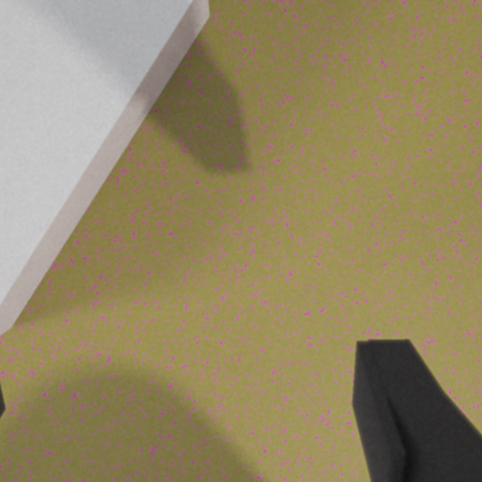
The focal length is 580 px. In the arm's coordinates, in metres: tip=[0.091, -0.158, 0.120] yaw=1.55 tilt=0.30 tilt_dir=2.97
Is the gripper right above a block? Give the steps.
Block: at (34, 136)
Spot straight below the gripper: (193, 311)
Gap right in the image ≈ -0.037 m
Gap up in the image ≈ 0.053 m
Image right, in the arm's axes = (cos(yaw), sin(yaw)) = (cos(1.55), sin(1.55)) = (0.021, 1.000)
Image up, in the arm's axes = (-sin(yaw), cos(yaw)) = (-1.000, 0.021)
Move = gap right × image right + gap up × image up = -0.037 × (0.021, 1.000) + 0.053 × (-1.000, 0.021) = (-0.054, -0.036) m
Goal = tip + move = (0.091, -0.158) + (-0.054, -0.036) = (0.037, -0.194) m
Distance to move = √((-0.054)² + (-0.036)²) = 0.065 m
Lined up (within 0.02 m)? 0.065 ≥ 0.02, so no
